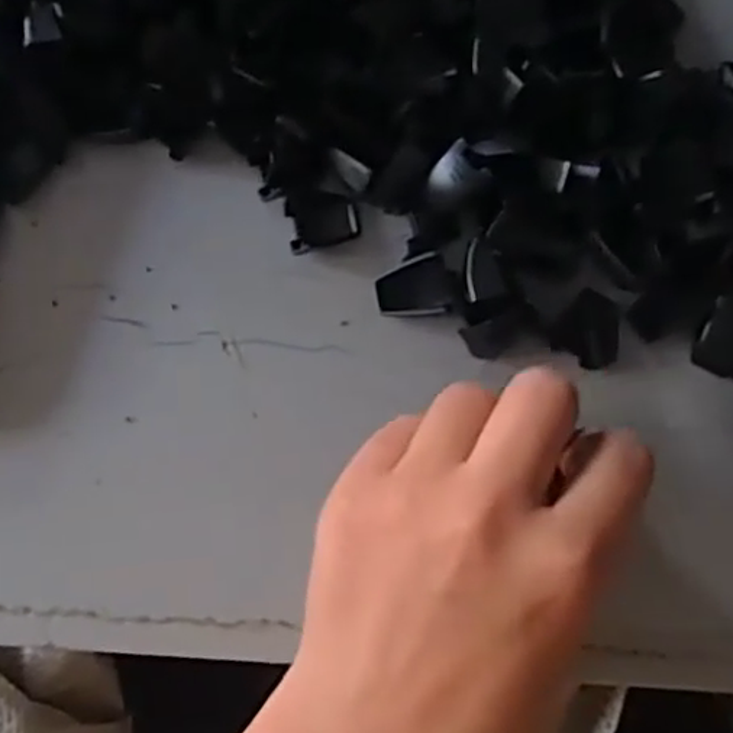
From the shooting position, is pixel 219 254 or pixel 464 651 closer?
pixel 464 651

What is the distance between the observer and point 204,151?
28.0cm

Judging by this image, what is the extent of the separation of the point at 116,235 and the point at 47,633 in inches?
4.90

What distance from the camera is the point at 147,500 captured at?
271 mm

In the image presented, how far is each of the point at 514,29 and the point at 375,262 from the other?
0.085 meters

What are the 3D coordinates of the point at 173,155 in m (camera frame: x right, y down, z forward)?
(-0.063, -0.068, 0.280)

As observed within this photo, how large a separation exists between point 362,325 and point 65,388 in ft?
0.312

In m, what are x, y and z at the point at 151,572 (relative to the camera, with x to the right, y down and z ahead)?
(-0.067, 0.063, 0.269)

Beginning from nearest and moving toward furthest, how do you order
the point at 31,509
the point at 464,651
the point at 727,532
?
the point at 464,651 → the point at 31,509 → the point at 727,532

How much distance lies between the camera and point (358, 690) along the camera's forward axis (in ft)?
0.726

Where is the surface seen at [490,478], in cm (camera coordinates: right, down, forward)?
(2.9, 2.7, 22.1)

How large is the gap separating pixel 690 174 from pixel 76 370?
8.10 inches

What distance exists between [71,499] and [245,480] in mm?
53

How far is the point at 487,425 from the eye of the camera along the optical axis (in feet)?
0.760

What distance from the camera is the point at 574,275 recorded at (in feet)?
0.943

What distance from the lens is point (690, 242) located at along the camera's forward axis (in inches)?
11.38

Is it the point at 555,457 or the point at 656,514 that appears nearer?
the point at 555,457

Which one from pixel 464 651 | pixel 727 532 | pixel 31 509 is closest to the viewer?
pixel 464 651

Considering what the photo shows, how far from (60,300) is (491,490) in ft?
0.483

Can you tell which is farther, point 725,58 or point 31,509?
point 725,58

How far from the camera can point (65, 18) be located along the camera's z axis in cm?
25.1

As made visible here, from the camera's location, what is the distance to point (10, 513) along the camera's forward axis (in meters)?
0.265

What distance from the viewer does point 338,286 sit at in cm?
28.3
